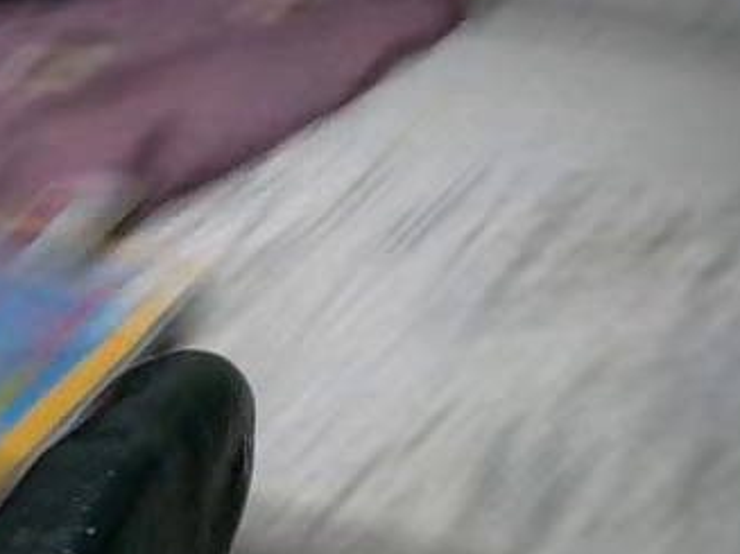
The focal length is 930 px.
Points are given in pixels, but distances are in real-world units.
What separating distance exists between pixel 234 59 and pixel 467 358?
0.576 m

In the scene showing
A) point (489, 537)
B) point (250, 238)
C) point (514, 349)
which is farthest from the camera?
point (250, 238)

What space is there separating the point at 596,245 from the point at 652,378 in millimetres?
196

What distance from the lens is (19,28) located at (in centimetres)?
104.6

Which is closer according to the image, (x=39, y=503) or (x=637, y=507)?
(x=39, y=503)

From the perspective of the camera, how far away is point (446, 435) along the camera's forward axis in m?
0.455

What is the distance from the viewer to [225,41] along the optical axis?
1067mm

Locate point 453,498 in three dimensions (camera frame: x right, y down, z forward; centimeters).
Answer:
(3.8, 10.1, 41.1)

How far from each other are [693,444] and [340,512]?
191mm

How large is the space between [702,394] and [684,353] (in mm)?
49

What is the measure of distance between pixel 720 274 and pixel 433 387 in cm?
29.1

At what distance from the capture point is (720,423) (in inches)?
18.81

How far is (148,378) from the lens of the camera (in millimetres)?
91

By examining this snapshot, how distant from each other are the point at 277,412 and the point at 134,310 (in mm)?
107

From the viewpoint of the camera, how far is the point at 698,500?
1.364ft

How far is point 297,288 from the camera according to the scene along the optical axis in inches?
23.46

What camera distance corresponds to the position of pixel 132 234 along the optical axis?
65.6 centimetres

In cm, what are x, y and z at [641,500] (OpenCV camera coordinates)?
(12.7, 10.5, 41.4)

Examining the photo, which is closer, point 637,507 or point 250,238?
point 637,507

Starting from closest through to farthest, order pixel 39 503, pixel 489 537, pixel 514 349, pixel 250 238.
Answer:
pixel 39 503 < pixel 489 537 < pixel 514 349 < pixel 250 238

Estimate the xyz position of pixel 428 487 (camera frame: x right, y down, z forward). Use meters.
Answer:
(0.027, 0.097, 0.417)

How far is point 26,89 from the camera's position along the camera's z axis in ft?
2.771
